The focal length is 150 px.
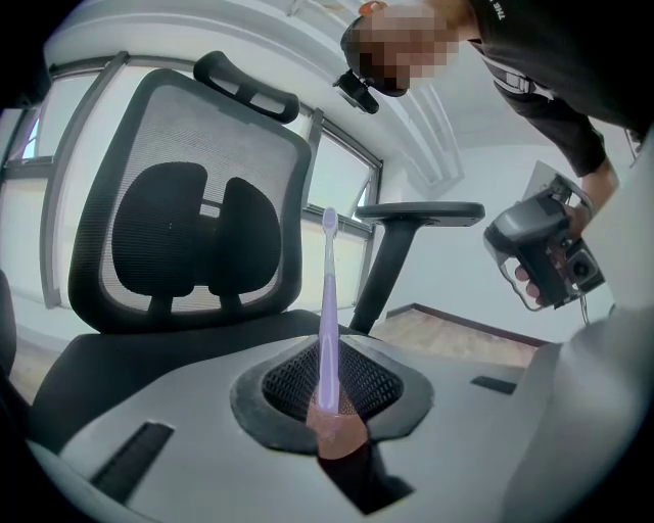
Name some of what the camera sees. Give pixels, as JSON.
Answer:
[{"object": "lilac toothbrush", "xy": [327, 306]}]

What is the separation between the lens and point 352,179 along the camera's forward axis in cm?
149.4

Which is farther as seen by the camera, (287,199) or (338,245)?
(338,245)

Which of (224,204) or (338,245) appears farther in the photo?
(338,245)

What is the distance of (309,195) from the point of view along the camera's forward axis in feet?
4.047

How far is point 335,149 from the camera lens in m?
1.290

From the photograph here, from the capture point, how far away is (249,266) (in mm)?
315

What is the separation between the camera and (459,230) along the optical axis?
5.414 feet

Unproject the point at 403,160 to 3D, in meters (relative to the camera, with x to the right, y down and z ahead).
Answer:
(0.824, -1.085, 1.419)

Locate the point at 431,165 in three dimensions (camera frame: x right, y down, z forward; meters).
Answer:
(1.405, -1.272, 1.662)

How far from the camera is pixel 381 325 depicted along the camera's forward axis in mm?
1543

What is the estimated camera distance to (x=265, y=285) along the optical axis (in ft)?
1.151

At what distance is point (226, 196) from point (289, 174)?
0.223 m

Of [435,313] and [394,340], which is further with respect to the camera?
[435,313]

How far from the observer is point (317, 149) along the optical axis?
1068mm

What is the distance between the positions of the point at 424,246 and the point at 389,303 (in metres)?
0.988

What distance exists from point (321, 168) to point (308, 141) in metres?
0.279

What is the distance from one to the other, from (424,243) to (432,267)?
0.347 m
